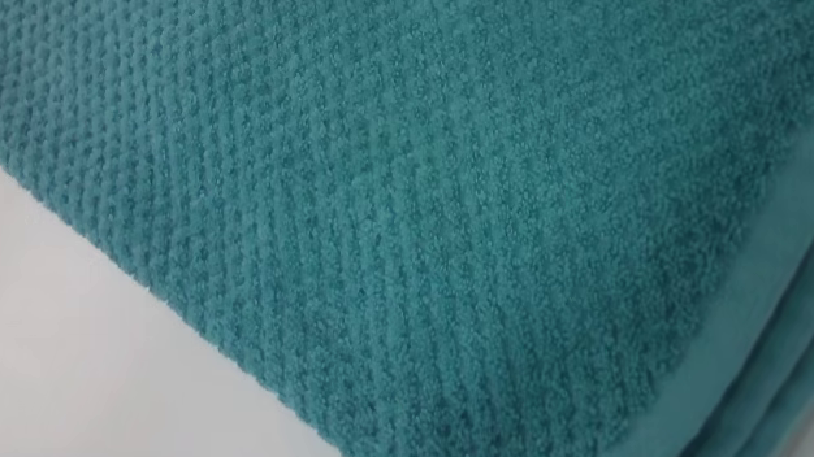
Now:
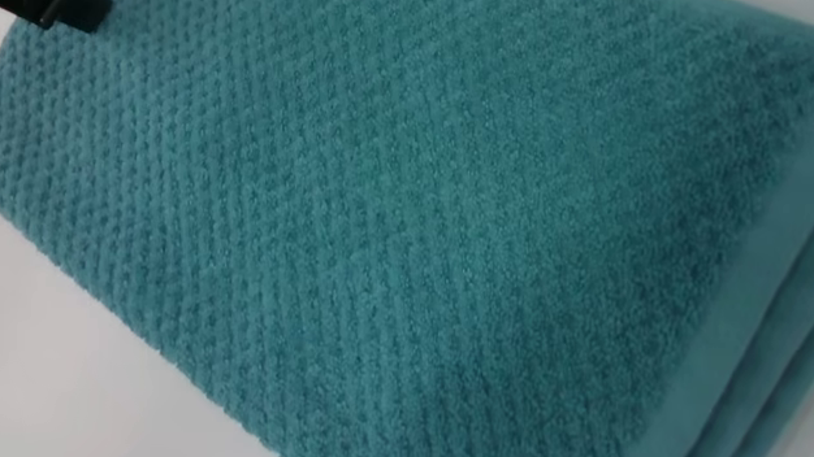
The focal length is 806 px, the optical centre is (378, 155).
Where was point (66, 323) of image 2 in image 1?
[51, 262]
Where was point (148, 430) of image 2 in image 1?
[140, 372]
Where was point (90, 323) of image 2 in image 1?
[75, 261]
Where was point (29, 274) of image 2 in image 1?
[10, 210]
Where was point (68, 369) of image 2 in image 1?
[54, 310]
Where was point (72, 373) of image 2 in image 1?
[58, 314]
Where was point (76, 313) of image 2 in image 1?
[60, 250]
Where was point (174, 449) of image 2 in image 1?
[168, 392]
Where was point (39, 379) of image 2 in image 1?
[24, 321]
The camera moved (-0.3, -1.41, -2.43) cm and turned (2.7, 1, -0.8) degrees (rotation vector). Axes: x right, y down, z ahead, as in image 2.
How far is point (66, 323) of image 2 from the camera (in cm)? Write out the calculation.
In image 1: (51, 262)
Lens distortion: small
Without the rotation = (51, 262) rotated by (-2.7, -1, 0.8) degrees = (30, 297)
Disparity in x = 30 - 66 = -36 px
Pixels from centre = 30 - 378 = -348 px
Depth = (focal length · move right - pixels from centre · move ahead) / disparity = (806 · (-0.3) - (-348) · (-2.43)) / (-36) = (-241.8 - 845.64) / (-36) = -1087.44 / (-36) = 30.2 cm
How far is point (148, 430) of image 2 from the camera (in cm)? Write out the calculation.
In image 1: (140, 372)
Lens distortion: small
Without the rotation = (140, 372) rotated by (-2.7, -1, 0.8) degrees = (118, 411)
Disparity in x = 118 - 148 = -30 px
Pixels from centre = 118 - 378 = -260 px
Depth = (focal length · move right - pixels from centre · move ahead) / disparity = (806 · (-0.3) - (-260) · (-2.43)) / (-30) = (-241.8 - 631.8) / (-30) = -873.6 / (-30) = 29.1 cm
